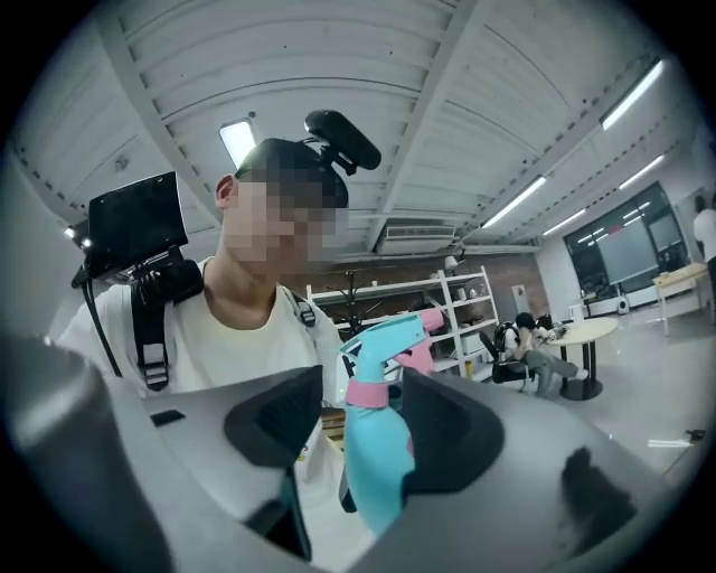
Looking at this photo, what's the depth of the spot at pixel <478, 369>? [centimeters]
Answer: approximately 282.9 centimeters
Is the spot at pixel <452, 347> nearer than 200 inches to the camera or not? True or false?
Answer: true
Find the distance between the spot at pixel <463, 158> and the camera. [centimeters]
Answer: approximately 161.2 centimeters
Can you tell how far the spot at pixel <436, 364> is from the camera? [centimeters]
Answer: approximately 258.8 centimeters
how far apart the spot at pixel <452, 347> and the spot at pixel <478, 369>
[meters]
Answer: approximately 0.741 meters
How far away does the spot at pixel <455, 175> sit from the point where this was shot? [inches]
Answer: approximately 74.6 inches
